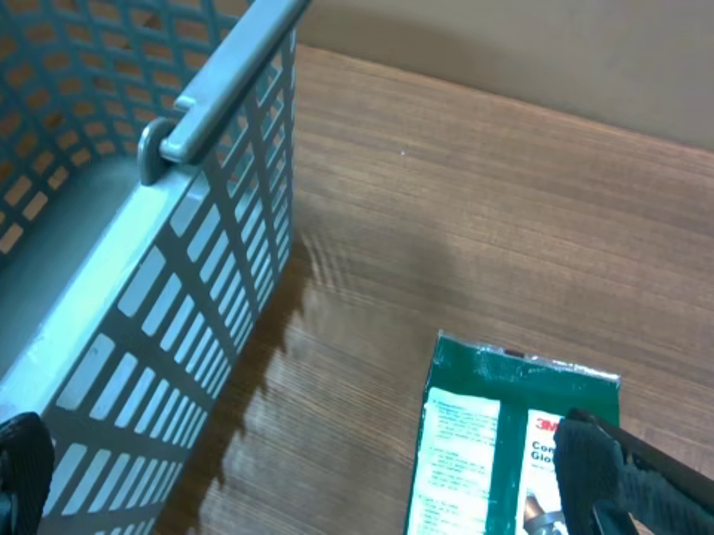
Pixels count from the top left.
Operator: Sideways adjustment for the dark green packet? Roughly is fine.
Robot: 6 inches right
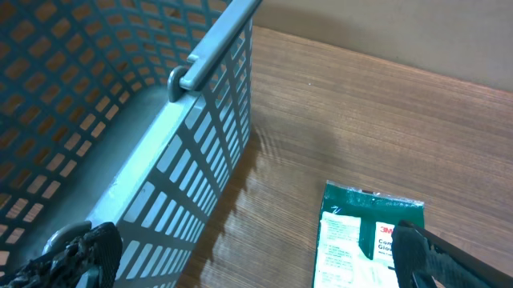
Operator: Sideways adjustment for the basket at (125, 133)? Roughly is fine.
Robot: 9 inches left
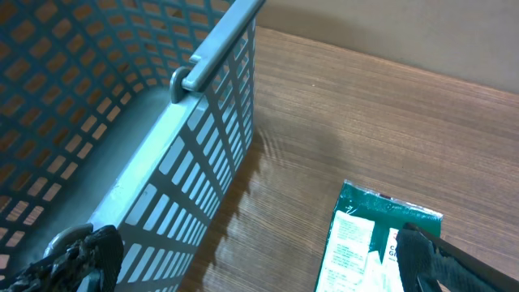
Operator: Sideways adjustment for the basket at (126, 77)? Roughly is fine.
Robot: 9 inches left
